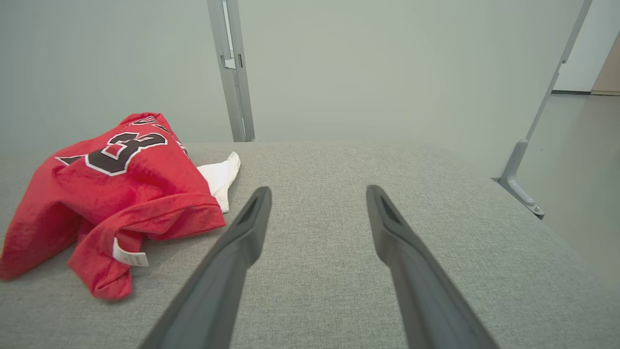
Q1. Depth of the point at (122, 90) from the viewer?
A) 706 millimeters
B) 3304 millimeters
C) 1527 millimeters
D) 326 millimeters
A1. A

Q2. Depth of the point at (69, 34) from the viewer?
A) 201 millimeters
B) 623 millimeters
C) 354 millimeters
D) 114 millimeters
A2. B

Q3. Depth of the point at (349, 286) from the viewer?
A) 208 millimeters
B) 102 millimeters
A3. A

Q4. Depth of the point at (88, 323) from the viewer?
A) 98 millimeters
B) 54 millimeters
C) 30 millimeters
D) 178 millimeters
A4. D

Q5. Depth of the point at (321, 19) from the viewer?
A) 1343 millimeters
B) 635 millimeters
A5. B

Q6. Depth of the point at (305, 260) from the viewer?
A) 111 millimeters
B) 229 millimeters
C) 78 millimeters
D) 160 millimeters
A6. B

